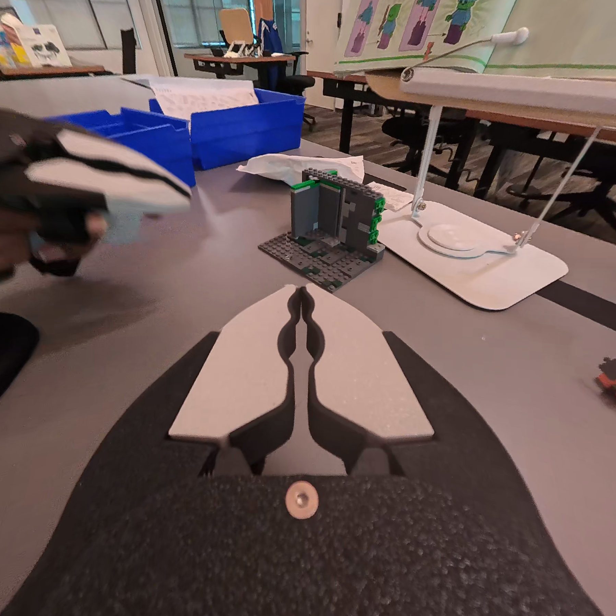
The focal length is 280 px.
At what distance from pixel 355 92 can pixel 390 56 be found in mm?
1943

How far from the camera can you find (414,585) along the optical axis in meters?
0.04

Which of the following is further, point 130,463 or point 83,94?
point 83,94

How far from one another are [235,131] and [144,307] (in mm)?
457

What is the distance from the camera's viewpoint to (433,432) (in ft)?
0.21

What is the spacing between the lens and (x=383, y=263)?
1.116 ft

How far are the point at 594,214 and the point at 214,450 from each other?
290.3 centimetres

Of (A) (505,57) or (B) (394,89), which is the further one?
(B) (394,89)

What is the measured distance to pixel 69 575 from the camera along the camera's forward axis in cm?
4.1

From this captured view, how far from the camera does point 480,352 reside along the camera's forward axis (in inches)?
9.68

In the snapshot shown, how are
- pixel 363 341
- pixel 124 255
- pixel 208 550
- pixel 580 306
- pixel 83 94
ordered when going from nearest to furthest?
1. pixel 208 550
2. pixel 363 341
3. pixel 580 306
4. pixel 124 255
5. pixel 83 94

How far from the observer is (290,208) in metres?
0.44

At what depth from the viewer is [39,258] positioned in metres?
0.23

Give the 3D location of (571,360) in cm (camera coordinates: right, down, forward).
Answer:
(22.4, 4.5, 24.1)

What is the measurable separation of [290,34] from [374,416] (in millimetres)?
6739

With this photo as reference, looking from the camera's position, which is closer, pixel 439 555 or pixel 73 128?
pixel 439 555

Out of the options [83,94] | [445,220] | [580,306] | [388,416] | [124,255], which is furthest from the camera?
[83,94]

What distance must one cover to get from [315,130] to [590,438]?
447.5cm

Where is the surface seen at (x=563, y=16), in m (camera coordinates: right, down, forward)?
(0.199, -0.227, 0.218)

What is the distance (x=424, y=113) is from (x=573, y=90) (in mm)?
1717

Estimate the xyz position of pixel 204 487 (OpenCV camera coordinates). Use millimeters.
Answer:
(-19, 33, 51)

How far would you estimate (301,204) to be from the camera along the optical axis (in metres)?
0.34

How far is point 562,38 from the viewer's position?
22.0 centimetres
